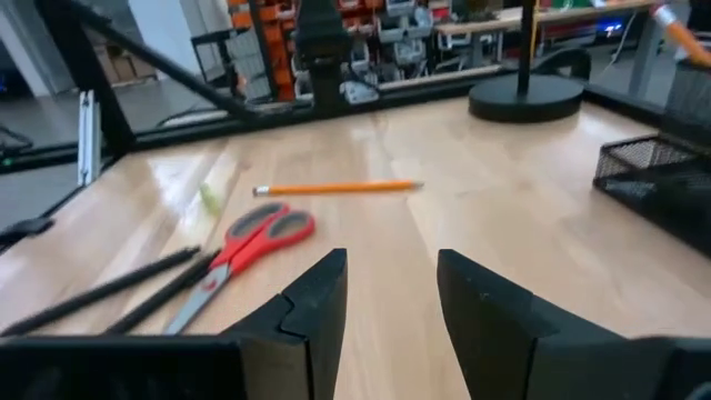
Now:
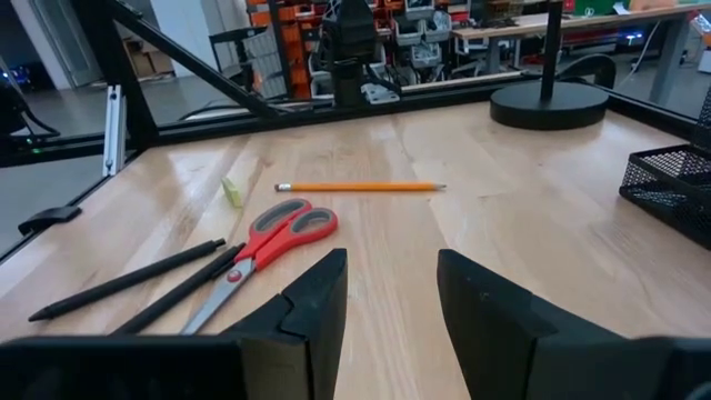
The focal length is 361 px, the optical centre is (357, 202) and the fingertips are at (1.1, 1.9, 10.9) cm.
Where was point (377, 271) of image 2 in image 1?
[354, 272]
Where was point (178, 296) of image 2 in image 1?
[153, 305]
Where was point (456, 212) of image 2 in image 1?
[433, 210]
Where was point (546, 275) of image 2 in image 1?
[522, 271]
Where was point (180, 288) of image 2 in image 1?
[155, 297]
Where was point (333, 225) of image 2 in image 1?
[311, 227]
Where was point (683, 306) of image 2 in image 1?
[652, 295]
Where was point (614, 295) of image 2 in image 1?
[587, 287]
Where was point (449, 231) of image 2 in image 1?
[427, 230]
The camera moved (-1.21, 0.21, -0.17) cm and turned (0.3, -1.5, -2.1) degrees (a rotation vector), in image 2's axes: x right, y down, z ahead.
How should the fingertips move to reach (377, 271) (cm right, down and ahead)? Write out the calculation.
Match in image 1: (354, 272)
Lens distortion: small
With the camera's turn undone = (354, 272) rotated by (-0.3, 1.5, 2.1) degrees = (361, 274)
Shift in x = 361 − 377 = -16 px
Pixels from centre = 361 − 357 = 4 px
Depth = (focal length × move right − pixels from centre × move ahead) ÷ shift = (361 × (-1.21) − 4 × (-0.17)) ÷ (-16) = (-436.81 − (-0.68)) ÷ (-16) = -436.13 ÷ (-16) = 27.3 cm
Right of the camera = (x − centre x) × depth ÷ focal length = (377 − 357) × 27.3 ÷ 361 = 1.5 cm
Down from the camera = (y − centre y) × depth ÷ focal length = (271 − 202) × 27.3 ÷ 361 = 5.2 cm
Offset = (right, down, depth) − fingertips = (1.5, 5.2, 27.3) − (1.1, 1.9, 10.9) = (0.4, 3.3, 16.4) cm
Would closing now pinch that exact spot? no
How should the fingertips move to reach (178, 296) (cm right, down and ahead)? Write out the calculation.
Match in image 1: (153, 305)
Lens distortion: small
With the camera's turn undone = (153, 305) rotated by (-0.3, 1.5, 2.1) degrees = (161, 298)
Shift in x = 161 − 178 = -17 px
Pixels from centre = 161 − 357 = -196 px
Depth = (focal length × move right − pixels from centre × move ahead) ÷ shift = (361 × (-1.21) − (-196) × (-0.17)) ÷ (-17) = (-436.81 − 33.32) ÷ (-17) = -470.13 ÷ (-17) = 27.7 cm
Right of the camera ≈ -13.8 cm
Down from the camera ≈ 7.3 cm
Offset = (right, down, depth) − fingertips = (-13.8, 7.3, 27.7) − (1.1, 1.9, 10.9) = (-14.9, 5.4, 16.8) cm
Would closing now pinch that exact spot? no
